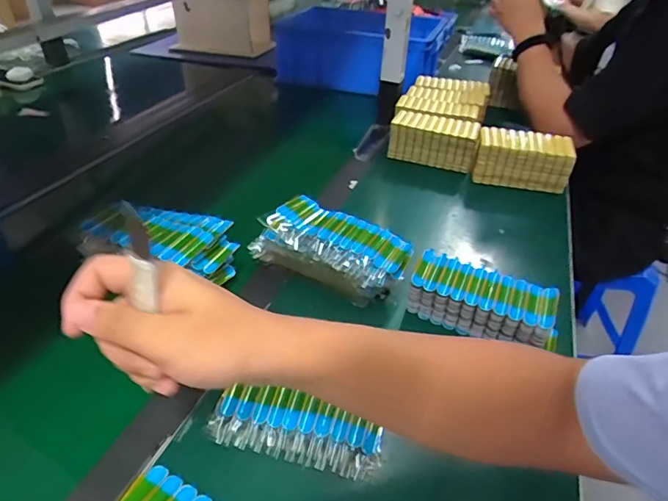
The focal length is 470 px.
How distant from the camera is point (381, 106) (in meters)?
1.068

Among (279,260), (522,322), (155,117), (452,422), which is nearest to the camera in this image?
(452,422)

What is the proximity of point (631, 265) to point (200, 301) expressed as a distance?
3.820 ft

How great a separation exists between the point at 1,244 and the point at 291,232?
50.0 centimetres

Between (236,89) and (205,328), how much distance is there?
4.516 ft

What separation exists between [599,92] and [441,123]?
0.328m

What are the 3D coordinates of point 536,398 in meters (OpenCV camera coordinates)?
(0.141, 0.103, 0.323)

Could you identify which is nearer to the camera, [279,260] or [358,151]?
[279,260]

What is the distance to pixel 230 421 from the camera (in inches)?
16.76

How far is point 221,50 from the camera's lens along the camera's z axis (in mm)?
1451

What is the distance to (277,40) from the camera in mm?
1279

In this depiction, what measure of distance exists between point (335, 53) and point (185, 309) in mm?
1075

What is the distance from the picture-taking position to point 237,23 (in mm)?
1379

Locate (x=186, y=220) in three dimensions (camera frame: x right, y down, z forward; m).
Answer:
(-0.181, -0.036, 0.570)

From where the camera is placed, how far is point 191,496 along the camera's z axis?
378 mm

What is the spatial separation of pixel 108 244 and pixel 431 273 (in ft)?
1.245

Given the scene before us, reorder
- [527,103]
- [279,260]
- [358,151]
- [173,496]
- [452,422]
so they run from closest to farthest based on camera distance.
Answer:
[452,422], [173,496], [279,260], [358,151], [527,103]

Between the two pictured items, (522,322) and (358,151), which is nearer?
(522,322)

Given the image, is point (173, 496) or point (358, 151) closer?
point (173, 496)

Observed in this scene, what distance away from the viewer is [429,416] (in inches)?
12.35

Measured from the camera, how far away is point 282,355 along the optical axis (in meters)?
0.274

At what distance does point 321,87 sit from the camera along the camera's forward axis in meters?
1.252

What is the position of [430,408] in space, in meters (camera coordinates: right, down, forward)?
(0.065, 0.106, 0.313)
